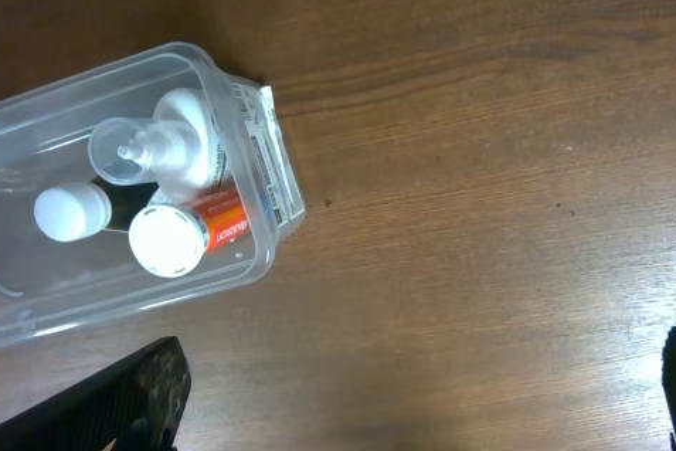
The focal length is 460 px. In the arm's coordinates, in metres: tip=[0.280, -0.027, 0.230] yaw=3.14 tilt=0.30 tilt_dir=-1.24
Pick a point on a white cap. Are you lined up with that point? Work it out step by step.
White cap: pixel (72, 209)
Where the gripper would land: (443, 195)
Error right in the image ≈ -0.190 m
Error up in the image ≈ 0.006 m (measured parallel to the ground, though from here the point appears below the landing spot)
Image right, in the arm's axes = (cos(yaw), sin(yaw)) = (cos(3.14), sin(3.14)) = (-1.000, 0.002)
Image up, in the arm's axes = (-sin(yaw), cos(yaw)) = (-0.002, -1.000)
Move = error right · image right + error up · image up = -0.190 · (-1.000, 0.002) + 0.006 · (-0.002, -1.000) = (0.190, -0.006) m
Goal = tip + move = (0.280, -0.027) + (0.190, -0.006) = (0.470, -0.033) m
Length of the move = √(0.190² + (-0.006)²) = 0.190 m
Lined up (within 0.02 m)? 0.190 ≥ 0.02, so no
